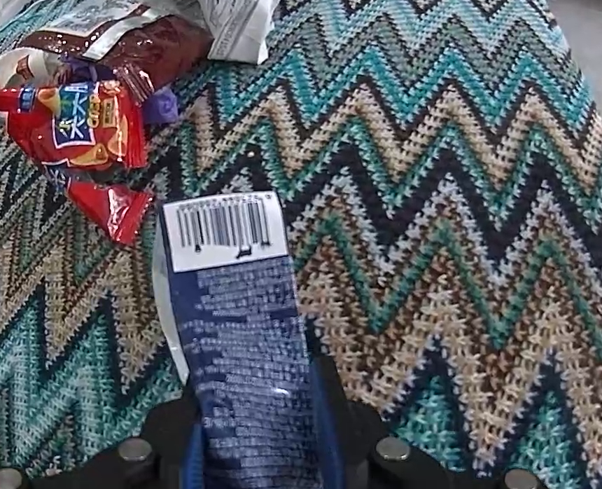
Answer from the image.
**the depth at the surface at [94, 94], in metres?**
0.167 m

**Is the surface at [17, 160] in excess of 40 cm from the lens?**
no

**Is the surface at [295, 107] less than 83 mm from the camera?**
no

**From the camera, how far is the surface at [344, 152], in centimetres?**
18.3 cm

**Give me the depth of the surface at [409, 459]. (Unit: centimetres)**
7.7 cm

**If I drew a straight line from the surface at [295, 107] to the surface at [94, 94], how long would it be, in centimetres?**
9.6 cm

